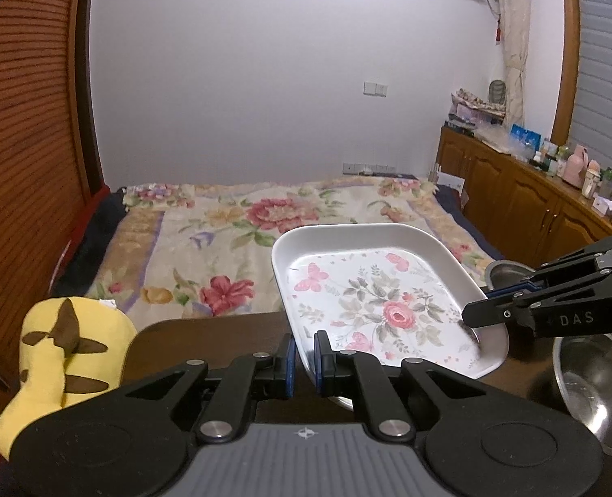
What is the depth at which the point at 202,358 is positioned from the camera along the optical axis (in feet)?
0.858

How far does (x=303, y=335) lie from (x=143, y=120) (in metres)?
2.009

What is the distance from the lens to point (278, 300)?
2.341ft

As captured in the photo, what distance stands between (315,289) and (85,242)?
2.829 ft

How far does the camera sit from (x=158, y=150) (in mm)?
1768

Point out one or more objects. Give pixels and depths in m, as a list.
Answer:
- white rectangular floral plate [370, 309]: 0.199 m

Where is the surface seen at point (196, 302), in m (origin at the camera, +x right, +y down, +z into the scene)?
(-0.263, 0.125, 0.683)

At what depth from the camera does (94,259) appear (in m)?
0.718

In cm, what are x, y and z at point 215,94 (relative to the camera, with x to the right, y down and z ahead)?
(-55.8, -96.8, 165.9)

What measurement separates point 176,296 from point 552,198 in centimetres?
163.6

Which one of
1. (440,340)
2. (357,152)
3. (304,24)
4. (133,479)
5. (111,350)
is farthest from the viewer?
(357,152)

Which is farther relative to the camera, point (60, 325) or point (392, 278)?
point (60, 325)

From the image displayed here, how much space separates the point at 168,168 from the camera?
184.8 centimetres

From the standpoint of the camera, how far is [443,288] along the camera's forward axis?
226mm

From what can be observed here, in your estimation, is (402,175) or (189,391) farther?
(402,175)

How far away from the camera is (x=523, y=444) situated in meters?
0.041

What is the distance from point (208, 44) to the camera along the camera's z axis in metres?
1.462

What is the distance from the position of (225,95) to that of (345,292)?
1845 millimetres
